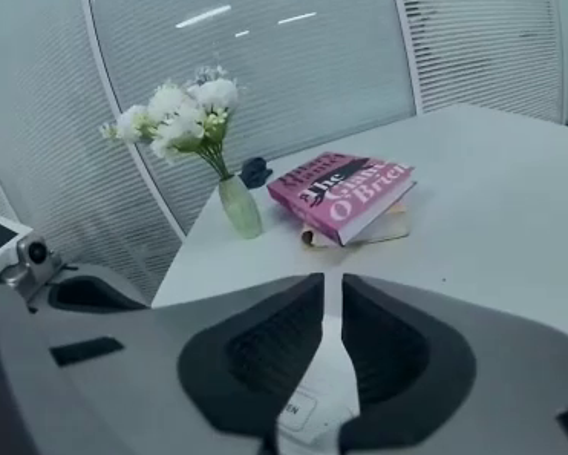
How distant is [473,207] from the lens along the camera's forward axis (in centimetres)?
28.7

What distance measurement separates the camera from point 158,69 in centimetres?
66.5

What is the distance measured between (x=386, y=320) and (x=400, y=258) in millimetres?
242

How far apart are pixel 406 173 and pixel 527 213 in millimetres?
197

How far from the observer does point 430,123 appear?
0.588m

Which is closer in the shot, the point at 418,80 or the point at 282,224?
the point at 282,224

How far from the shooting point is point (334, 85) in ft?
2.221

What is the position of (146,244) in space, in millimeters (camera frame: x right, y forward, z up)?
(-660, 1101, -104)

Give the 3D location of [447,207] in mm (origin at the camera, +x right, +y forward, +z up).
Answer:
(259, 313, 20)

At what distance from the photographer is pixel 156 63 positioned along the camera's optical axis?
0.652 meters

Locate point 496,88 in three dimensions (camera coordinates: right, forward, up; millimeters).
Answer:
(935, 620, 571)

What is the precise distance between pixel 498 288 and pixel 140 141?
1.604 feet

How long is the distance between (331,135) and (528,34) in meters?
1.143

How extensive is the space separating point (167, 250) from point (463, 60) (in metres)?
1.557

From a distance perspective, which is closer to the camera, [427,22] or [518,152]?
[518,152]

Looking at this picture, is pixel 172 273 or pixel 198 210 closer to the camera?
pixel 172 273

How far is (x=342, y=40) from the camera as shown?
58.6cm

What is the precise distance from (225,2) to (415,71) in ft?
2.369

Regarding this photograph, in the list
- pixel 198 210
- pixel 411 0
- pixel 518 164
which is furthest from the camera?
pixel 198 210

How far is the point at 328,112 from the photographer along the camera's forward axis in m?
0.735

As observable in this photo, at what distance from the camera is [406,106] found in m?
0.703

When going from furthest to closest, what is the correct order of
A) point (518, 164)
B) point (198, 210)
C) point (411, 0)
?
point (198, 210) → point (411, 0) → point (518, 164)

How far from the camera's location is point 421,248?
28.5cm
